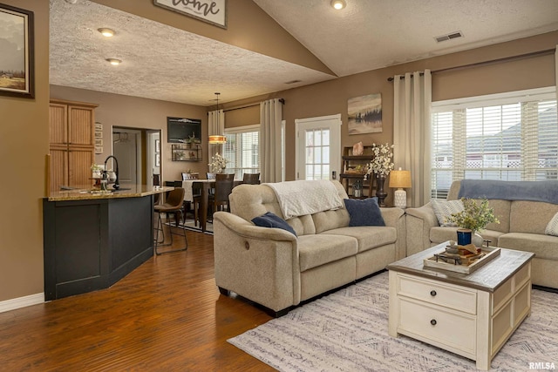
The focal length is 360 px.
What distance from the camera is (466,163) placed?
506 centimetres

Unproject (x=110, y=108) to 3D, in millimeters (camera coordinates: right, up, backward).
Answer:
(-3564, 1639, -7574)

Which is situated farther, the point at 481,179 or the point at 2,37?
the point at 481,179

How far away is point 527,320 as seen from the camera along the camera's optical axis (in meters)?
2.73

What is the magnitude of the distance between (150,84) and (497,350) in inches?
260

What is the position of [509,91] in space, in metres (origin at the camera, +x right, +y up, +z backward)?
(2.96, 1.22, -4.61)

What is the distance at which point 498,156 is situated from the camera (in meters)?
4.76

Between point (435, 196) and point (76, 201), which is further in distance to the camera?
point (435, 196)

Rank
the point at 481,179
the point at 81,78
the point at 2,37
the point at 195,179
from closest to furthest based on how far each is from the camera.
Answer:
the point at 2,37
the point at 481,179
the point at 81,78
the point at 195,179

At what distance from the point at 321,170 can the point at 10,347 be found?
17.3 ft

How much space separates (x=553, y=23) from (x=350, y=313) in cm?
409

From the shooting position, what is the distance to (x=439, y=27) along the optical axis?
4.58 meters

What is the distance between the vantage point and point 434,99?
17.3 ft

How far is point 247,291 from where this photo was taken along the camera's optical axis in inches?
117

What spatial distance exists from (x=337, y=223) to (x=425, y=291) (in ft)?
6.26

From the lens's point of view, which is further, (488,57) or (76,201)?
(488,57)

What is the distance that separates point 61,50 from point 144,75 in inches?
55.6

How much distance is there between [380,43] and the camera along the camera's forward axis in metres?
5.17

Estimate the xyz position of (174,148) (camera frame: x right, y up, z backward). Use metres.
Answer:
(-2.53, 0.91, -8.72)

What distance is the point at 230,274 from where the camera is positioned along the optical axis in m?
3.14

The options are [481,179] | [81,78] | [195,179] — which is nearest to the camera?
[481,179]

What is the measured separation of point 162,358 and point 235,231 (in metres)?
1.11

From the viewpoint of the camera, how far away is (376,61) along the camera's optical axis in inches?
222
